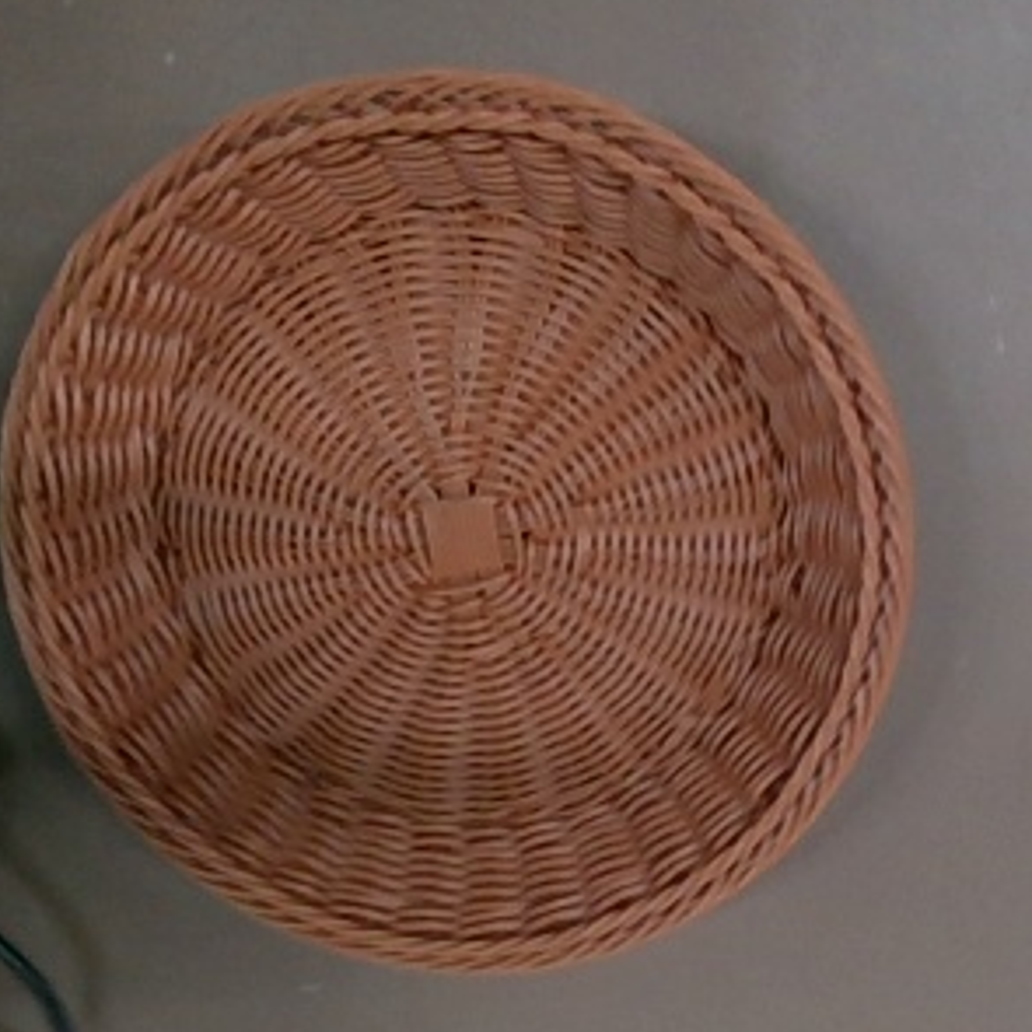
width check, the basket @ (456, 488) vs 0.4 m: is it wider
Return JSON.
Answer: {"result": false}
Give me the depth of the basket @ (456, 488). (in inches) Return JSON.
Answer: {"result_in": 18}
